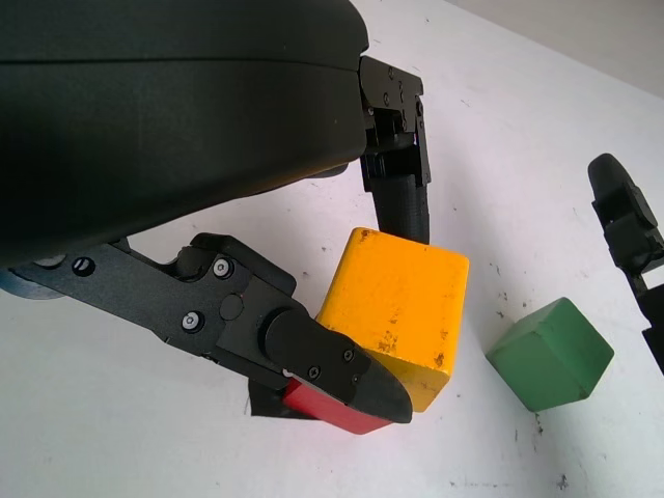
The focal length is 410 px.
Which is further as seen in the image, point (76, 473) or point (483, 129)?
point (483, 129)

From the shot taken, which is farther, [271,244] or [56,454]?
[271,244]

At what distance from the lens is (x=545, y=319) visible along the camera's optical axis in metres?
0.242

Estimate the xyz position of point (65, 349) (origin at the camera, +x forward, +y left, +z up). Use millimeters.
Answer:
(178, 118, -46)

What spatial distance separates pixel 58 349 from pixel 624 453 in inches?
13.50

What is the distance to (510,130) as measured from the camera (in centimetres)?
42.4

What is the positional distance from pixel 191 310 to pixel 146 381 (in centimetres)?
12.8

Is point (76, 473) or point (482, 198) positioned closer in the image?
point (76, 473)

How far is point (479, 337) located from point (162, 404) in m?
0.199

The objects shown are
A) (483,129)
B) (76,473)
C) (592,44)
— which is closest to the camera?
(76,473)

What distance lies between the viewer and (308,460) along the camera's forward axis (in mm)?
195

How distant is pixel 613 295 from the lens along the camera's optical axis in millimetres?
353

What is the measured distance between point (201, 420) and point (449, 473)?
135mm

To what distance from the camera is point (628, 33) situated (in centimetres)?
56.5

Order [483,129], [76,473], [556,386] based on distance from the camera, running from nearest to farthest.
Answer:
1. [76,473]
2. [556,386]
3. [483,129]

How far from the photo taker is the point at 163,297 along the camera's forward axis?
77 mm

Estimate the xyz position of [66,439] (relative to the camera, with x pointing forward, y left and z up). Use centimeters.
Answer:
(16.3, 10.7, -7.8)

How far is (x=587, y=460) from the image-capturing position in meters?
0.257

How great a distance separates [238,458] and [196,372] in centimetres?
4.3

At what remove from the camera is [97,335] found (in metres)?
0.186

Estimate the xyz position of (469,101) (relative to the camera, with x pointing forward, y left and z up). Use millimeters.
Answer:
(423, -144, 151)

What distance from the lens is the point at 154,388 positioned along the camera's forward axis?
184 mm

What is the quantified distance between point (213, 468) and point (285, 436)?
3.6cm
